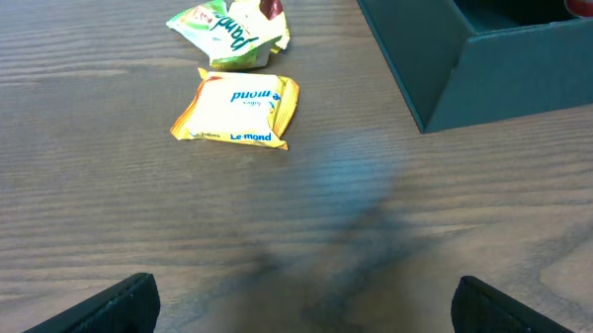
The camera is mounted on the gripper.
Is the yellow packet at (239, 110) or the green packet at (237, 42) nearer my end effector?
Options: the green packet | the yellow packet
the yellow packet
